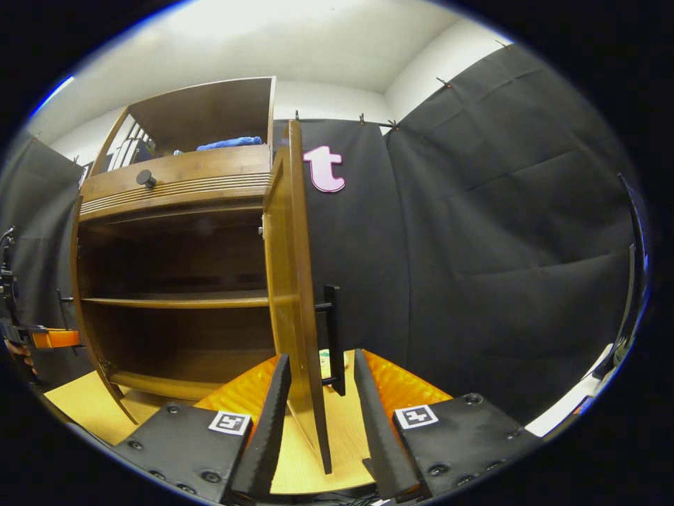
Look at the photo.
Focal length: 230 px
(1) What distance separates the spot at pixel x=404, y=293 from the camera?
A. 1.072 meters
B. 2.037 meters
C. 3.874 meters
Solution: A.
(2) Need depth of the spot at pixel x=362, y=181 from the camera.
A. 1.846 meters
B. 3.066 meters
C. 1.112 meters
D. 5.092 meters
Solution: C.
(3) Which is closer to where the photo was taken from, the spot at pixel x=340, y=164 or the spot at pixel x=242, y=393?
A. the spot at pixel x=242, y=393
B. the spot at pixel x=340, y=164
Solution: A.
